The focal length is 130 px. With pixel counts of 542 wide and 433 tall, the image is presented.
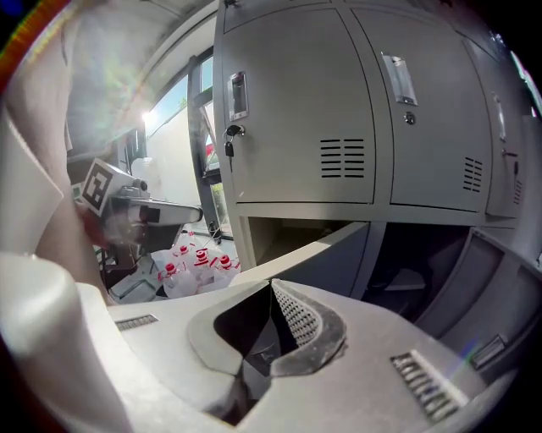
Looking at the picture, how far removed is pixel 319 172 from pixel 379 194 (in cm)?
10.4

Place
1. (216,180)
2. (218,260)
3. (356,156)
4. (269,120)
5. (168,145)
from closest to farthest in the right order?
(356,156) < (269,120) < (218,260) < (216,180) < (168,145)

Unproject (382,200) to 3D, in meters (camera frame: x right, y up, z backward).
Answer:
(0.178, 0.028, -0.167)

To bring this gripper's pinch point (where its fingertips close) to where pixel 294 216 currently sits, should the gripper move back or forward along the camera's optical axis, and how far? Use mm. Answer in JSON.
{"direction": "forward", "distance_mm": 126}

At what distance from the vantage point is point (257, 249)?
35.8 cm

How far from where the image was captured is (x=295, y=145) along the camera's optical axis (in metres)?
0.189

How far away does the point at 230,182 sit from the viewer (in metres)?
0.256

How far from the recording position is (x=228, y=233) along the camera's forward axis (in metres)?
1.350

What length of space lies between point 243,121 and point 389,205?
0.959ft

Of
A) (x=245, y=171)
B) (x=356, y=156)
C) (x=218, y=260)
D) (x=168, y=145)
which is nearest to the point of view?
(x=356, y=156)

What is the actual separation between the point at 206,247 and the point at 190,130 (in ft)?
3.963

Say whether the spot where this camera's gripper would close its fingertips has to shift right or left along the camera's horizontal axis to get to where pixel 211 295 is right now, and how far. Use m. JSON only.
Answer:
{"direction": "left", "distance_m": 0.035}

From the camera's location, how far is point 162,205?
0.141 m

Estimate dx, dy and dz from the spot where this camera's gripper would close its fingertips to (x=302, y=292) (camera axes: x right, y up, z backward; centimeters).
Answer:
(3.0, -0.3, 2.0)

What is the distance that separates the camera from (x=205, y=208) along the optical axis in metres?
1.295

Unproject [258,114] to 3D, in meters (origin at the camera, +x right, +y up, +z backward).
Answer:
(-0.023, 0.181, -0.188)

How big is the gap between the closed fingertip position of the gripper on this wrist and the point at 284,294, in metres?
0.026

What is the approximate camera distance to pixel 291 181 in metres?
0.212

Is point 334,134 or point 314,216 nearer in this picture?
point 334,134

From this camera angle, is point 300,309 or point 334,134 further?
point 334,134

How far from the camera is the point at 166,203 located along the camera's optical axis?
0.486 feet

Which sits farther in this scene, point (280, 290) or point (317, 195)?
point (317, 195)

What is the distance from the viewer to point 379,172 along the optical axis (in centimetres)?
15.6

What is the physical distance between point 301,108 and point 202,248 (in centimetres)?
125.8

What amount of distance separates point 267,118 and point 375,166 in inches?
7.55

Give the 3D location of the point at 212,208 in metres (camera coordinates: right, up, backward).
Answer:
(-0.656, 0.101, -1.334)

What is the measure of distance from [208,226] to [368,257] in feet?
4.653
